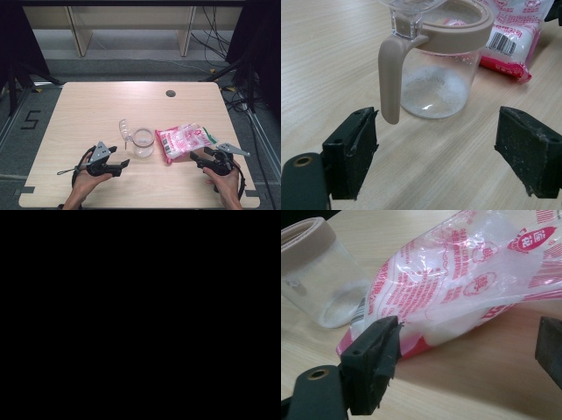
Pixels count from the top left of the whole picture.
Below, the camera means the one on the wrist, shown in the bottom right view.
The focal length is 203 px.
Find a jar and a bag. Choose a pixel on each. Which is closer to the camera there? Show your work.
Jar: at (308, 268), depth ≈ 17.8 cm
Bag: at (475, 281), depth ≈ 11.9 cm
Depths: 11.9 < 17.8
Closer: bag
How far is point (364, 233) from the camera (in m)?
0.409
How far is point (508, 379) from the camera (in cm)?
13.3
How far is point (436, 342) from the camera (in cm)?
13.8
